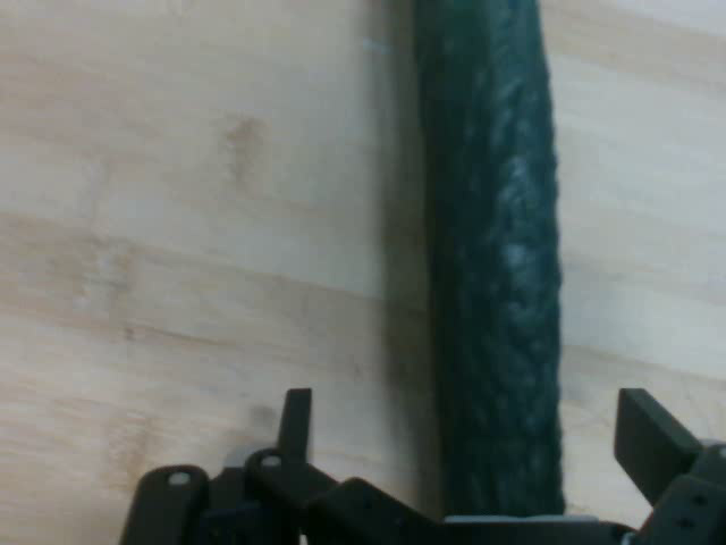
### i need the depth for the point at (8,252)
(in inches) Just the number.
7.8

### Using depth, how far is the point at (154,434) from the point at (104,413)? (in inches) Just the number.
0.6

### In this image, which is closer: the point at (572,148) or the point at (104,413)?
point at (104,413)

